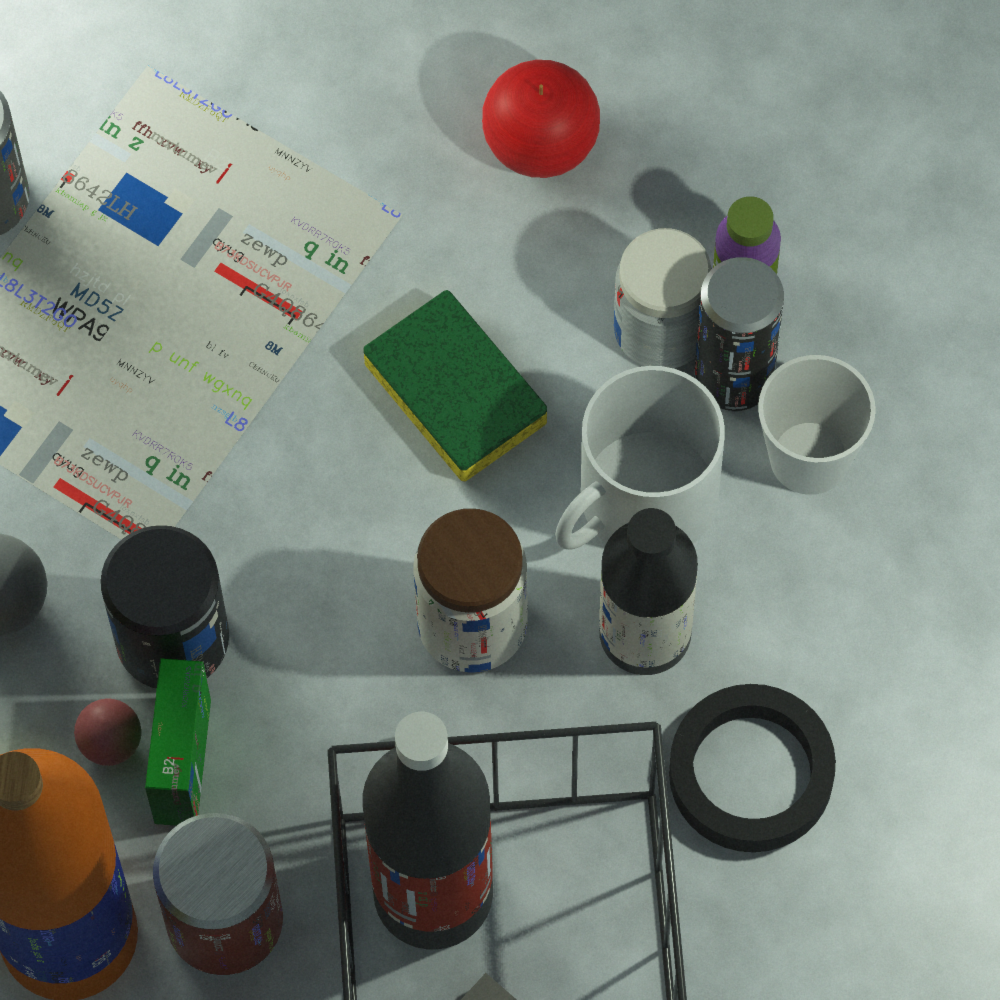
* **distance between the box at x=178, y=741 and the spot at x=461, y=400:** 1 ft
* **the spot at x=265, y=176 z-depth:** 10 ft
* **lens-to-box at x=178, y=741 distance:** 9 ft
* **depth of the cup at x=815, y=421:** 9 ft
* **measured depth of the can at x=164, y=601:** 9 ft
